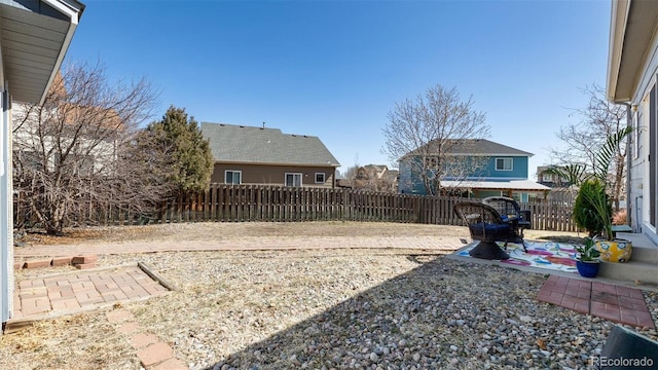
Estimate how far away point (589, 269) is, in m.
3.85
